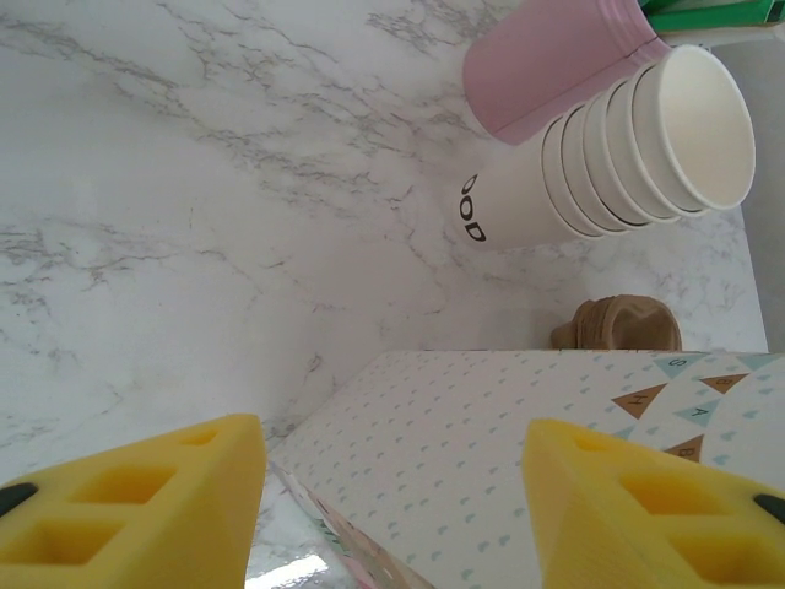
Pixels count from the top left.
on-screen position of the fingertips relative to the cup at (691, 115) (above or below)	Below.
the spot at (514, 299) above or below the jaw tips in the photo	Above.
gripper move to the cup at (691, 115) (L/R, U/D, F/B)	5.9 in right; 1.3 in up; 7.4 in forward.
